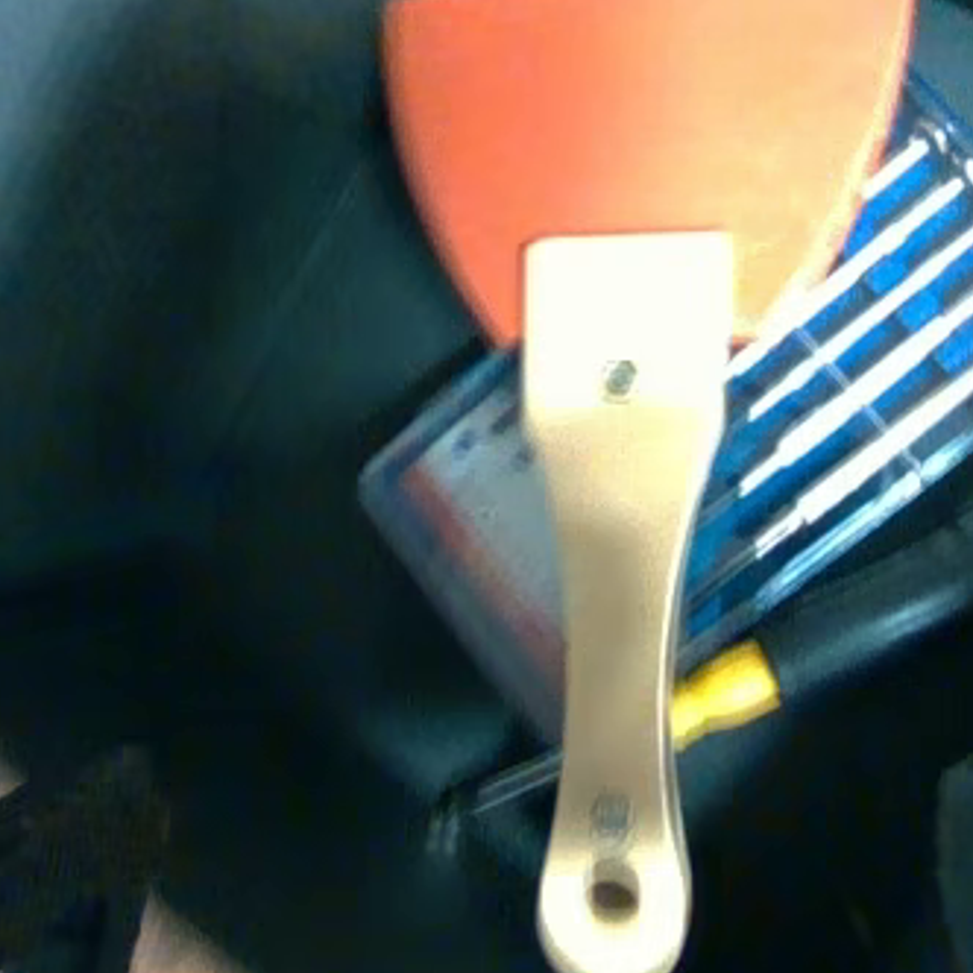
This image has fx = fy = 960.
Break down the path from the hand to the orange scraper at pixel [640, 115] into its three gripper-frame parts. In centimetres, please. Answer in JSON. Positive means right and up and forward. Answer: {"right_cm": 1.6, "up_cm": 5.4, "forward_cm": 11.2}
